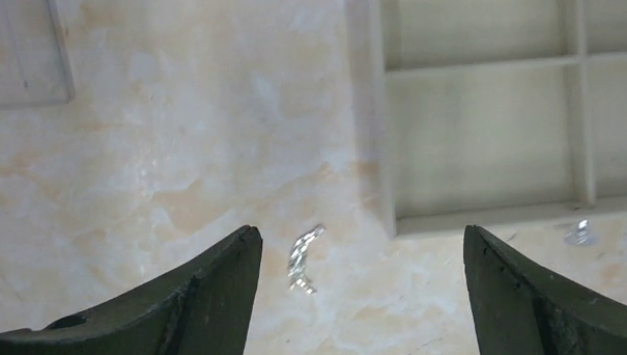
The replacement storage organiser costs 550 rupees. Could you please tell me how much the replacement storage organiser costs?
The replacement storage organiser costs 550 rupees.
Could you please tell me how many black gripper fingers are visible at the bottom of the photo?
There are two black gripper fingers visible.
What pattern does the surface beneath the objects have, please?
A marbled, stone-like pattern
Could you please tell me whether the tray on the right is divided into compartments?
Yes, the tray on the right is divided into compartments.
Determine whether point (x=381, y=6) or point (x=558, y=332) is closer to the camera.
Point (x=558, y=332).
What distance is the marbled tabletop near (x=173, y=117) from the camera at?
253 millimeters.
